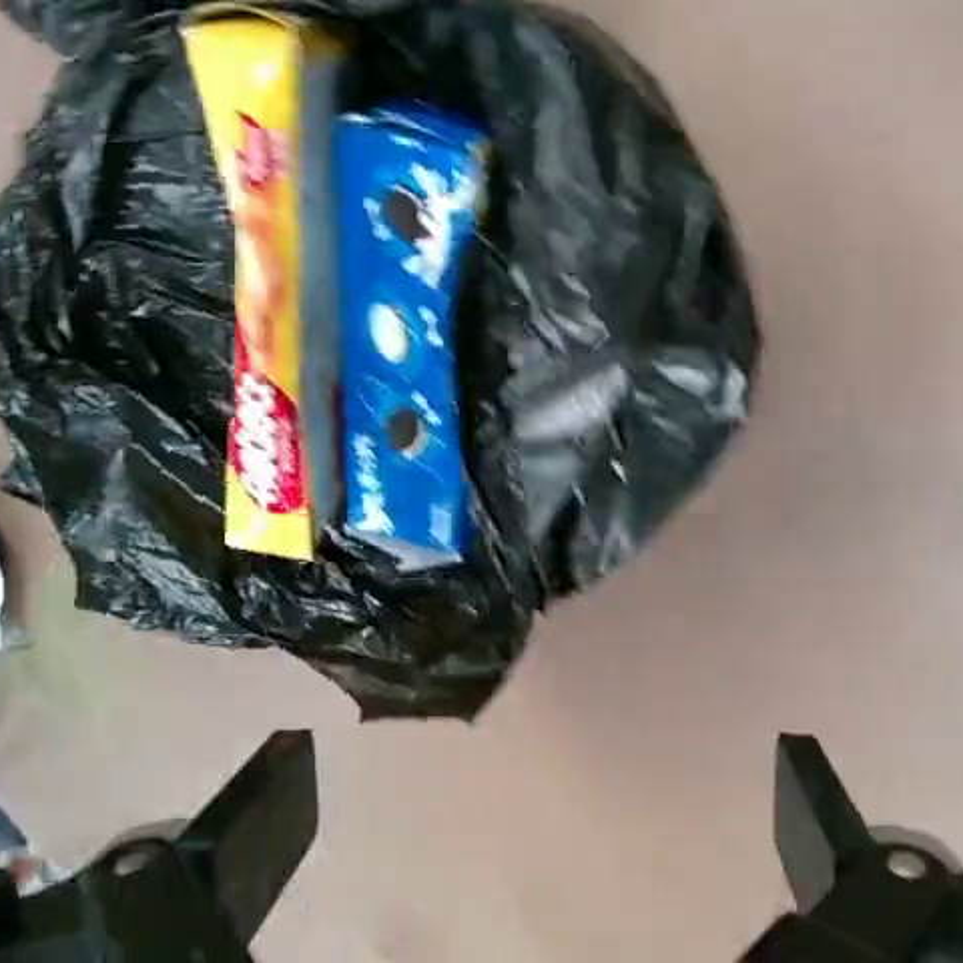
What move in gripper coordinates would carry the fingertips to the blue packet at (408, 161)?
0.057 m left / 0.149 m up / 0.128 m forward.
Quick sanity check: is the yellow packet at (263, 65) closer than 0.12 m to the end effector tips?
No.
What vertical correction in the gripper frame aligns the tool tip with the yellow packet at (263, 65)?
0.170 m up.
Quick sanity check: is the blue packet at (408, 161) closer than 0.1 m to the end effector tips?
No.
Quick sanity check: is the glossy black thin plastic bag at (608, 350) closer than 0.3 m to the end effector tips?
Yes.
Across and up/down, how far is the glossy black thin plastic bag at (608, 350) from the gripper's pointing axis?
0.012 m right / 0.083 m up.
